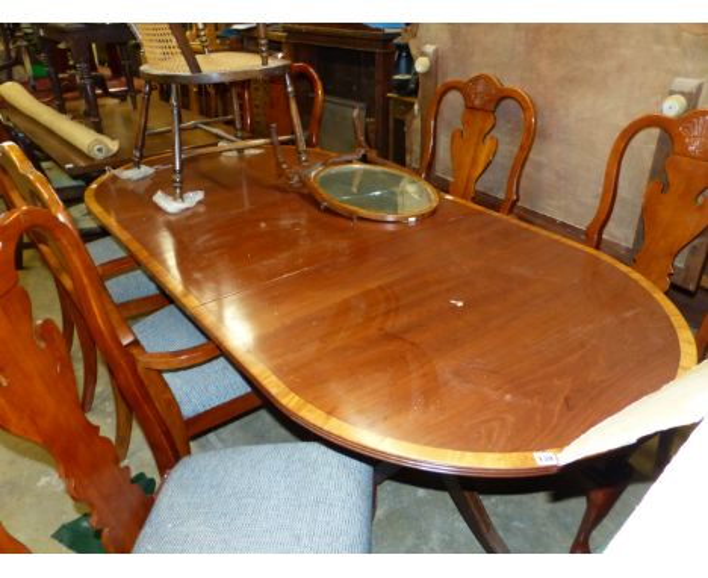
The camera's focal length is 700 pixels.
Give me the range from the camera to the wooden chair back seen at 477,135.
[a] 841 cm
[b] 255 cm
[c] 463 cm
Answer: b
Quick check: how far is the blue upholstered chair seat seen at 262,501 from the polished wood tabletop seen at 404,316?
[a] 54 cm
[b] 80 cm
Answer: a
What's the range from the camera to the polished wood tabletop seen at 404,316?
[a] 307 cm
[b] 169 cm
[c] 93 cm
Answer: b
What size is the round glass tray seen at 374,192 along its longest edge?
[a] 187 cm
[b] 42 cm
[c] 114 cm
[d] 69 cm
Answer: b
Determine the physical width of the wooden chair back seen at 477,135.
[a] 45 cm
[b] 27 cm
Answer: a
